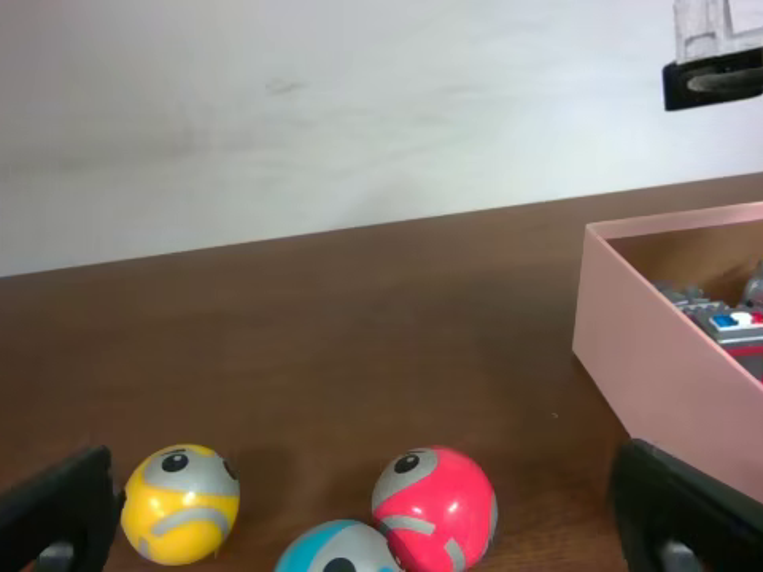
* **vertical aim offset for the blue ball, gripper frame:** down 11 centimeters
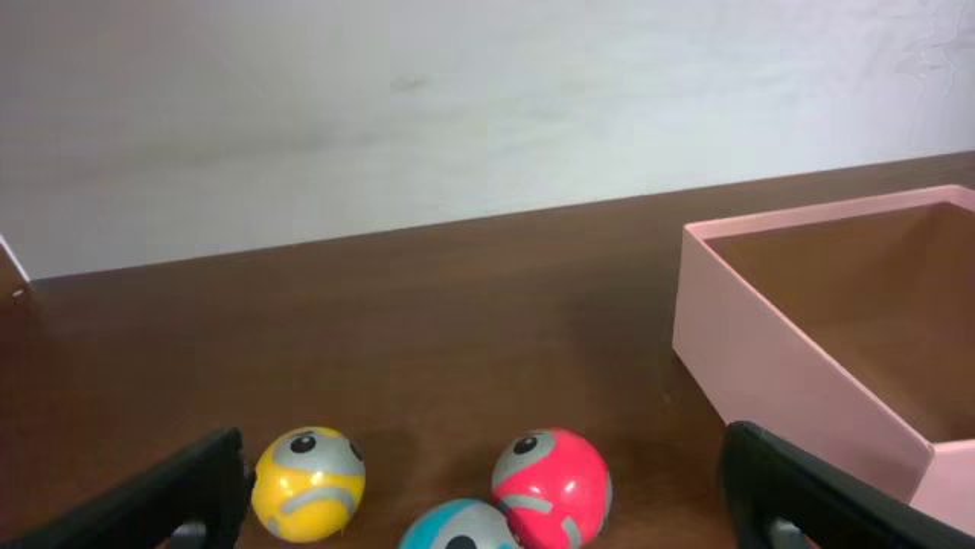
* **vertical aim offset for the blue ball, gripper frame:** down 11 centimeters
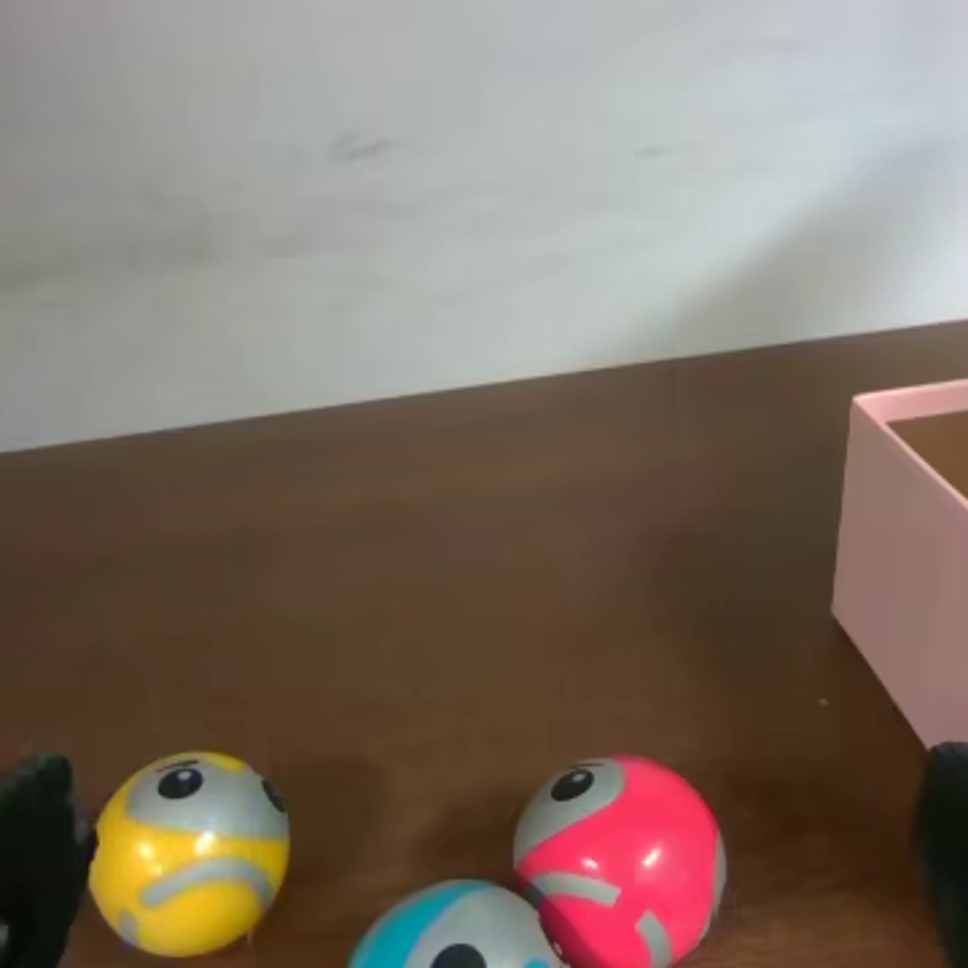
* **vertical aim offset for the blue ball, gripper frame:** down 11 centimeters
